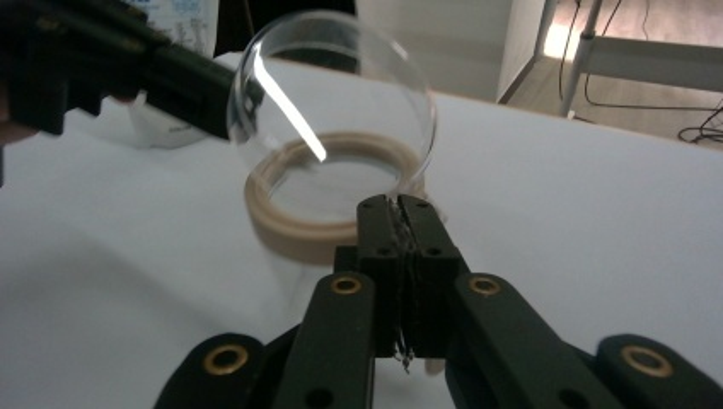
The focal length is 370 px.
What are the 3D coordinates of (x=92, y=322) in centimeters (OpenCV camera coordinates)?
(-16.2, 7.2, 22.3)

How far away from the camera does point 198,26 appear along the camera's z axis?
34.4cm

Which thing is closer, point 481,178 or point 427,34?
point 481,178

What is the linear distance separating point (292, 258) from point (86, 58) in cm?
10.1

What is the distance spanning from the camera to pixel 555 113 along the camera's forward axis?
5.841 feet

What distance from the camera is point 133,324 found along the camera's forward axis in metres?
0.221

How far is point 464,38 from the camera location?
164.3cm

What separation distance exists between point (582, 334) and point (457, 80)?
1738 millimetres

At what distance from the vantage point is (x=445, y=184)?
31.1 centimetres

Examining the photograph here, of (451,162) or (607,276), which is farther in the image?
(451,162)

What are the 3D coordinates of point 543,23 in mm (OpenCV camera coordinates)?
(1073, -1067, 2166)

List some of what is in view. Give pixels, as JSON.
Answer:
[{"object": "ring", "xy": [266, 208]}]

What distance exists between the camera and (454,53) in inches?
67.06

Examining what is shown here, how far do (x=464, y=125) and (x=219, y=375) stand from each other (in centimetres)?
37.7

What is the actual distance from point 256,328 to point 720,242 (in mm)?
305

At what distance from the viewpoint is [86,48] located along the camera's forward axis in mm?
128

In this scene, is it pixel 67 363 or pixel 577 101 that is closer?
pixel 67 363

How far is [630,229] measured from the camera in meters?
0.260
